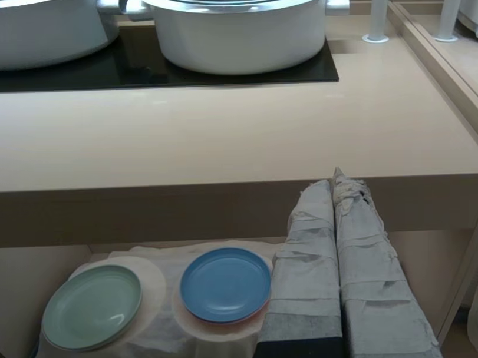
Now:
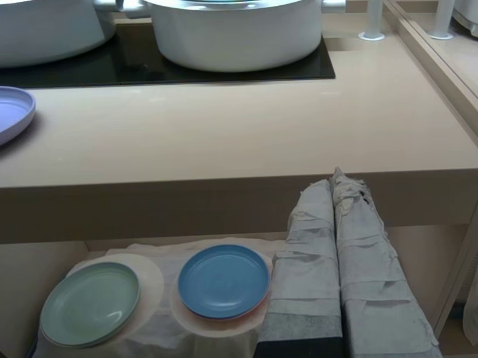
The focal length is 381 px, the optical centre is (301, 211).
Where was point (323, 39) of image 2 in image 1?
[326, 41]
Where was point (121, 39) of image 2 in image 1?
[124, 42]
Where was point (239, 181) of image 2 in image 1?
[241, 185]
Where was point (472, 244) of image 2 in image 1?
[477, 249]
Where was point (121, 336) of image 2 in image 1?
[122, 340]
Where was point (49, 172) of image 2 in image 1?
[51, 176]
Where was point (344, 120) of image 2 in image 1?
[348, 123]
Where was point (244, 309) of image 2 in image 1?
[247, 313]
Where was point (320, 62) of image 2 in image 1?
[323, 64]
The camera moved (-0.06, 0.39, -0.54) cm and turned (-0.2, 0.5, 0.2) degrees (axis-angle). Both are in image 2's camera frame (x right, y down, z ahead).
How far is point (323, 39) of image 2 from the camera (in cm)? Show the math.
Same point in image 1: (326, 41)
Lens distortion: small
With the camera's turn undone = (326, 41) rotated by (0.2, -0.5, -0.2) degrees = (322, 39)
Disparity in x = 322 - 323 = -1 px, too small to triangulate
Depth ~ 77.8 cm
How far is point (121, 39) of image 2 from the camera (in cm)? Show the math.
Same point in image 1: (124, 42)
Lens distortion: small
With the camera's turn undone = (124, 42) rotated by (0.2, -0.5, -0.2) degrees = (119, 40)
Disparity in x = 119 - 121 = -2 px, too small to triangulate
Depth ~ 77.7 cm
